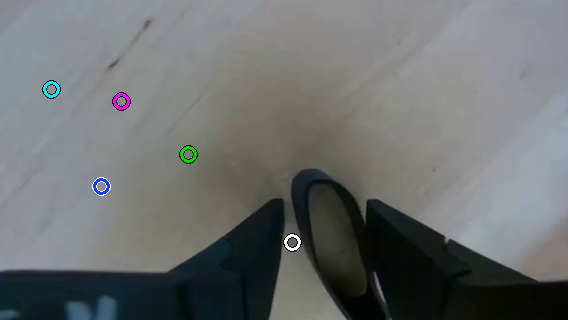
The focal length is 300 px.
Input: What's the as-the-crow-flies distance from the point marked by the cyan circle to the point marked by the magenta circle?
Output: 19 millimeters
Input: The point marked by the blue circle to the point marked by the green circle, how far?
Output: 29 millimeters
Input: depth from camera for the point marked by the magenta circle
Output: 89 millimeters
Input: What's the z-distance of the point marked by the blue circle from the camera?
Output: 94 millimeters
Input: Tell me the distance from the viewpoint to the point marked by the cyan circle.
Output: 87 millimeters
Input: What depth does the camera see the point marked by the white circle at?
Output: 101 millimeters
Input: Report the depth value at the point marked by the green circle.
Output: 94 millimeters
